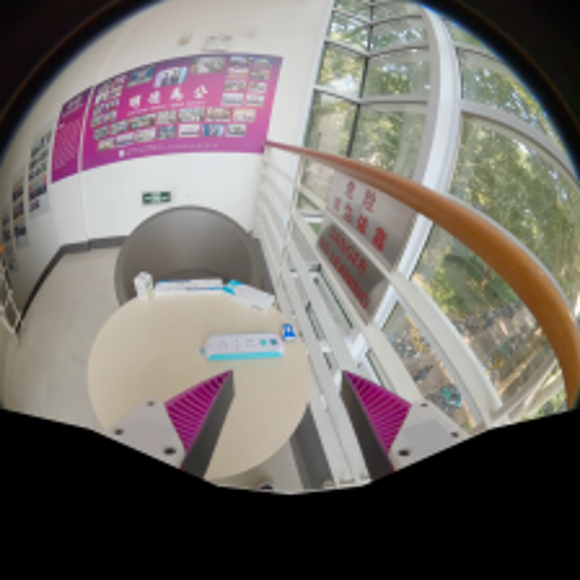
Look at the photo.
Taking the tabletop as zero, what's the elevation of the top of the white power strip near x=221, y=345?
1 in
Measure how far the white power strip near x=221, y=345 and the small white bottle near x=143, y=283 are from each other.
13 in
